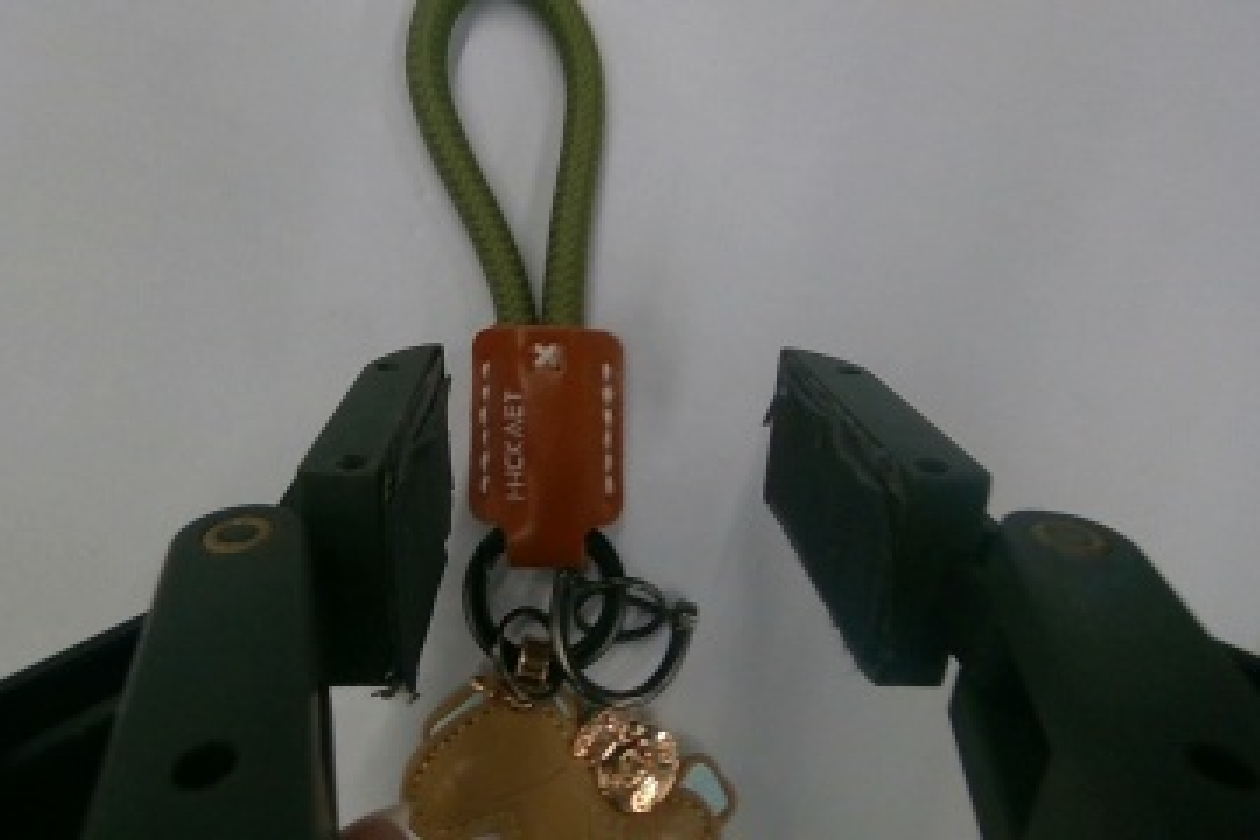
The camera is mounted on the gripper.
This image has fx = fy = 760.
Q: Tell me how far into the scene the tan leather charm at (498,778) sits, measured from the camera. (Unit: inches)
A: 5.1 inches, roughly.
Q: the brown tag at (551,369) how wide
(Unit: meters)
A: About 0.024 meters, judging by the image.
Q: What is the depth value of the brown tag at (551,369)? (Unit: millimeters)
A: Looks like 123 millimeters.
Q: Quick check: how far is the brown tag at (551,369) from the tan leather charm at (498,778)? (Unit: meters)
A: 0.070 meters or so.
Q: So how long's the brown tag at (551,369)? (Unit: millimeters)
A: close to 39 millimeters
